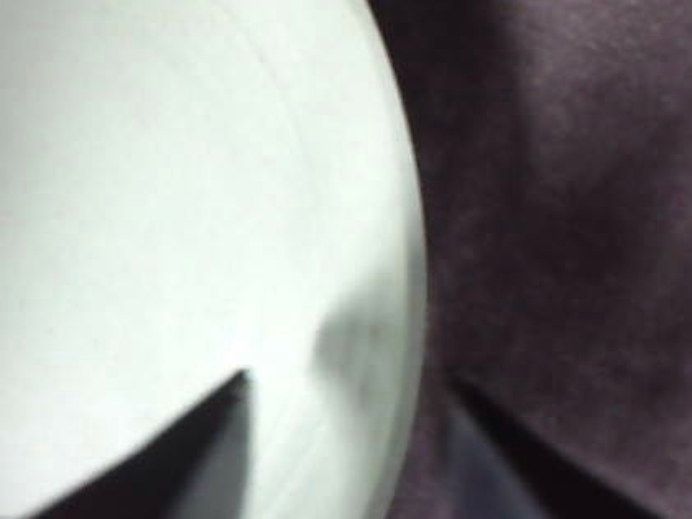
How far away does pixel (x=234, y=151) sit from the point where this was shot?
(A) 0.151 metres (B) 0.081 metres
(A)
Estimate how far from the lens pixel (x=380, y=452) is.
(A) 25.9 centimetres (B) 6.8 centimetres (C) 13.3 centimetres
(C)
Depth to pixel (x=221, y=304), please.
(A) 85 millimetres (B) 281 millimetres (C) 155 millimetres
(C)
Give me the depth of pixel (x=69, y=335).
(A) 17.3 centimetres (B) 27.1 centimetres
(A)
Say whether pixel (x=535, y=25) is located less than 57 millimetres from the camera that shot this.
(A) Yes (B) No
(B)
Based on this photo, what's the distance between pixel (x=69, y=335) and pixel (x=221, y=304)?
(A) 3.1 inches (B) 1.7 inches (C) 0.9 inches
(B)
